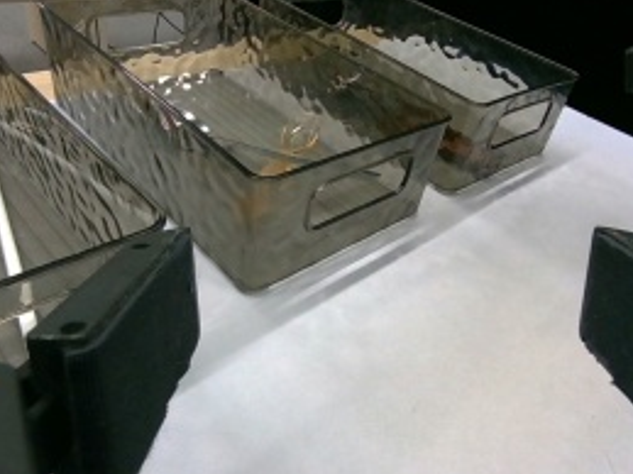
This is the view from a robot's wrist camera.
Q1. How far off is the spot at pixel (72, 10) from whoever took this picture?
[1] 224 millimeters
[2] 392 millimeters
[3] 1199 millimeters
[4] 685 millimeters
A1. [2] 392 millimeters

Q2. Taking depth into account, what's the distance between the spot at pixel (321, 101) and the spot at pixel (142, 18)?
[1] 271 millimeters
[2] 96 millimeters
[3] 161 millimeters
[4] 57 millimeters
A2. [3] 161 millimeters

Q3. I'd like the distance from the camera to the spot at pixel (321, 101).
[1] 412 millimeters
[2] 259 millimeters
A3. [1] 412 millimeters

